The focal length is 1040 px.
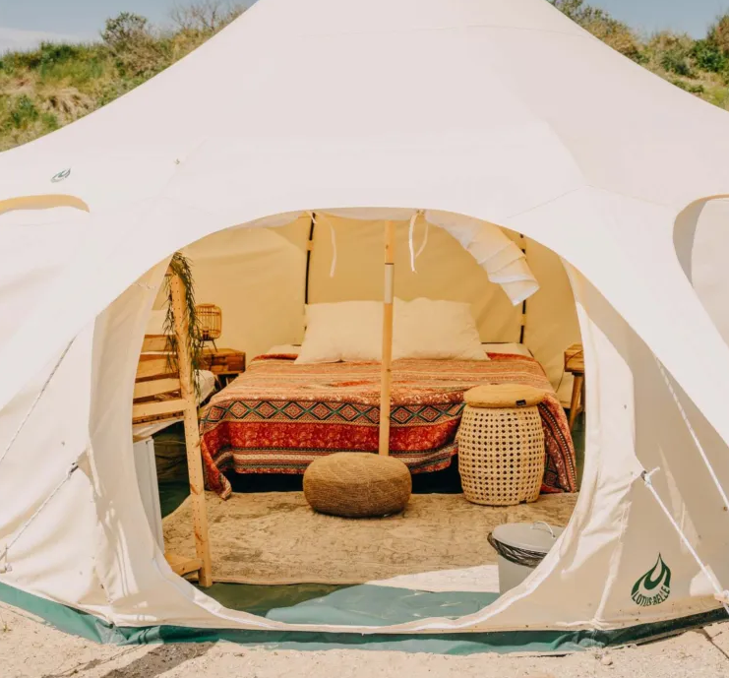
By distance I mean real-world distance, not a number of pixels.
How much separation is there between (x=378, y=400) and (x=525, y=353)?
203 centimetres

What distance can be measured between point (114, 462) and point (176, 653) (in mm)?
651

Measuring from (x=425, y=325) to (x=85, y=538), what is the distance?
3.77 meters

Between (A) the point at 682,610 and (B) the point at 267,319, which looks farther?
(B) the point at 267,319

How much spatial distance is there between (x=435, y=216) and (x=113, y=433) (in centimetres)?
262

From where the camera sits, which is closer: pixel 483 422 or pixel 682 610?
pixel 682 610

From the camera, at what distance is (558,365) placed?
291 inches

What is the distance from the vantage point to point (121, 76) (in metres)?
18.4

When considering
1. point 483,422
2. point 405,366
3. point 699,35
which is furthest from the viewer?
point 699,35

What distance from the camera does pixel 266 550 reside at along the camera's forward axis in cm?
443

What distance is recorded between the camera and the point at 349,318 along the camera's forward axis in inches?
277

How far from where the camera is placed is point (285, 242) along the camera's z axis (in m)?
7.63

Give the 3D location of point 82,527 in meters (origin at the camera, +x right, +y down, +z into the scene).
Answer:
(-0.94, 0.63, 3.45)

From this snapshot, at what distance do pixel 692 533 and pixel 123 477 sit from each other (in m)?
1.86

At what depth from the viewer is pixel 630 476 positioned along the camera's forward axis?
10.7 ft

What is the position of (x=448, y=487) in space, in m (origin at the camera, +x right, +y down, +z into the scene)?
(0.43, 0.77, 5.45)

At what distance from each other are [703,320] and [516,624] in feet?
3.77

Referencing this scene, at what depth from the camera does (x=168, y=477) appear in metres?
5.80

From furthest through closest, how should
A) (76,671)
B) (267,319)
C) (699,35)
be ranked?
(699,35) → (267,319) → (76,671)

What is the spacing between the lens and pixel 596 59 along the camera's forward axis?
13.1 feet

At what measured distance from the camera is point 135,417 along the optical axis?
3.69 m

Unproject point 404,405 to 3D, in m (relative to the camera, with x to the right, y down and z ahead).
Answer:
(0.21, 0.34, 5.39)

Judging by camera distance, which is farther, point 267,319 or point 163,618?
point 267,319
